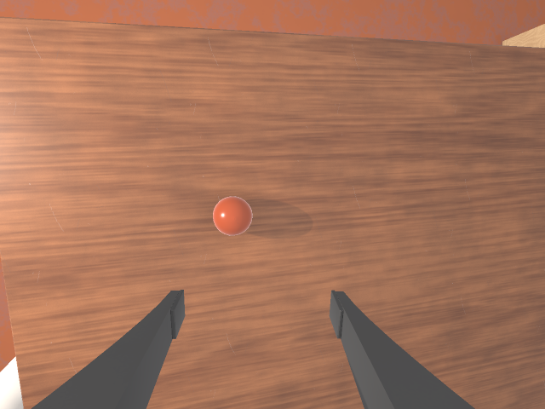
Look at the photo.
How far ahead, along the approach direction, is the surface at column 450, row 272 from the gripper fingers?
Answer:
roughly 0.287 meters
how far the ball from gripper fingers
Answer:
roughly 0.197 meters
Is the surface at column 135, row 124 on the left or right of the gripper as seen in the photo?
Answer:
left
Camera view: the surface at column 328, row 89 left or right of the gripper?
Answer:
right
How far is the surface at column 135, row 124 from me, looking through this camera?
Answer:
roughly 0.347 meters
